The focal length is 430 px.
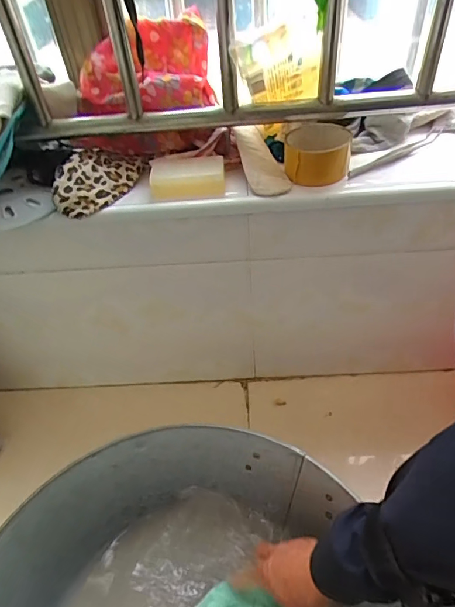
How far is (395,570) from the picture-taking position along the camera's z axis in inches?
14.11

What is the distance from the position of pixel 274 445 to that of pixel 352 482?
0.706 feet

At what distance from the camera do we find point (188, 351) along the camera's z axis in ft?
2.45

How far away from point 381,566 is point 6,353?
65.1 cm

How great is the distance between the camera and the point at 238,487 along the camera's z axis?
60.0cm

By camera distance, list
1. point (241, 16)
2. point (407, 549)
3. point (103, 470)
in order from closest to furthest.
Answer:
point (407, 549)
point (103, 470)
point (241, 16)

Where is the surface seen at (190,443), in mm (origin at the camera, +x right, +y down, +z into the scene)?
(-50, 189, 576)

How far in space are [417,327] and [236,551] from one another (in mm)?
451

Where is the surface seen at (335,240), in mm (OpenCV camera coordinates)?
(149, -87, 588)

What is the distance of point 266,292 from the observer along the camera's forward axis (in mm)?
653

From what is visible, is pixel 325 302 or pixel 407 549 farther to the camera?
pixel 325 302

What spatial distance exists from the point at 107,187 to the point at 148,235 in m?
0.09

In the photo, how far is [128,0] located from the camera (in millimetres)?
474

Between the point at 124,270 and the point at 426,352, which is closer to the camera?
the point at 124,270

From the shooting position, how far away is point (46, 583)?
0.54 metres

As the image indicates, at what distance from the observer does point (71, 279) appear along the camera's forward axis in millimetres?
636

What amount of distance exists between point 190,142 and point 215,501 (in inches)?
20.45

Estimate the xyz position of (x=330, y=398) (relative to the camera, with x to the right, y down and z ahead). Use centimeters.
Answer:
(18.3, 16.9, 75.9)

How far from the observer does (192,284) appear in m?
0.64

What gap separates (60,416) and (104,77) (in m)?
0.56

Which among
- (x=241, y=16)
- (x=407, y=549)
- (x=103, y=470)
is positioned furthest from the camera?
(x=241, y=16)

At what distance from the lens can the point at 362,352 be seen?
75.8cm

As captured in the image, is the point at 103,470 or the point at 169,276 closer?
the point at 103,470
